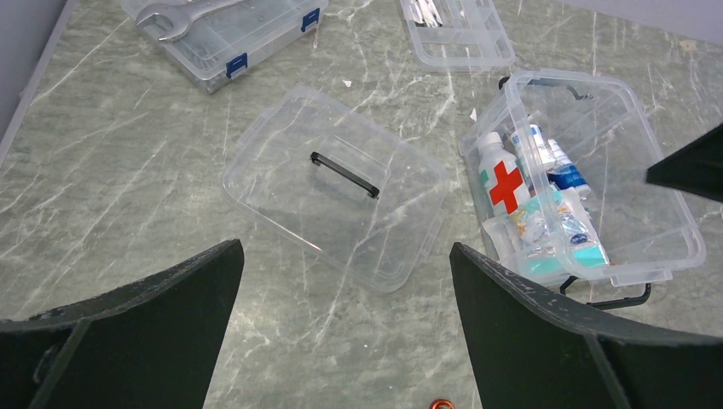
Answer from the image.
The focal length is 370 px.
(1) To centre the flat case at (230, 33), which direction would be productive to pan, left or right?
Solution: left
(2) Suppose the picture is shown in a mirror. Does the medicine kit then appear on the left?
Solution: yes
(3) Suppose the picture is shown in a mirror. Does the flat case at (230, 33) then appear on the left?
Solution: no
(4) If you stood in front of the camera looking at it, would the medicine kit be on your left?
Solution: yes
